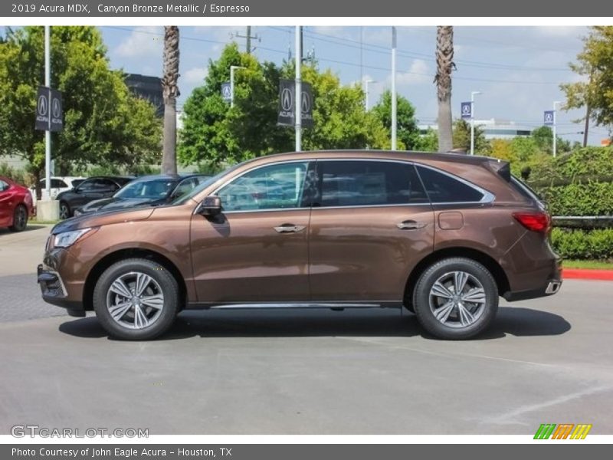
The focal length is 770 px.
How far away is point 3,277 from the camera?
12.6 metres

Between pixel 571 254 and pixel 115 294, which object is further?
pixel 571 254

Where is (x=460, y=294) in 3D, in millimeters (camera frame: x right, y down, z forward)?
(1549, 642, 7684)

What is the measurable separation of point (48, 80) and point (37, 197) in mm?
9310

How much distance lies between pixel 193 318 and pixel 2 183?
1282 cm

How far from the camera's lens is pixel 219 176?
25.6ft

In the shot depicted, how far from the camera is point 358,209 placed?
7.60 metres

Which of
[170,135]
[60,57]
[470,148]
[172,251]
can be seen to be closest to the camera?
[172,251]

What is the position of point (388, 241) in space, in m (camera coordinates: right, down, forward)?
(0.81, 0.12, 7.54)

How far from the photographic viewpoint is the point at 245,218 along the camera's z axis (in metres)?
7.54

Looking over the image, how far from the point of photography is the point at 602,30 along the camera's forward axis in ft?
80.2

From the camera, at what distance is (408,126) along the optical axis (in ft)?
209

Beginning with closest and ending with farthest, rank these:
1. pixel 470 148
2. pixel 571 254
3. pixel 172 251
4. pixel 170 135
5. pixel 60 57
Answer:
pixel 172 251, pixel 571 254, pixel 170 135, pixel 60 57, pixel 470 148

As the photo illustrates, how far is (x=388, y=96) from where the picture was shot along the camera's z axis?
2534 inches

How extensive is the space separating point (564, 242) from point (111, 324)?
357 inches

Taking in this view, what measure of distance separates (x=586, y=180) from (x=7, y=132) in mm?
26771

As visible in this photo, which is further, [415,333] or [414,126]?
[414,126]

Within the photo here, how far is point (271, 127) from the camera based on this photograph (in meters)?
32.0

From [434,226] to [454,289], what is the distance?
2.23ft

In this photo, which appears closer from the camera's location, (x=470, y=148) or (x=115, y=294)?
(x=115, y=294)

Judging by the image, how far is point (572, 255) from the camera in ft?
45.7

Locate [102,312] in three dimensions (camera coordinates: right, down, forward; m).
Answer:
(-2.03, 0.82, 7.60)

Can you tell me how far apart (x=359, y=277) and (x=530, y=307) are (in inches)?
131
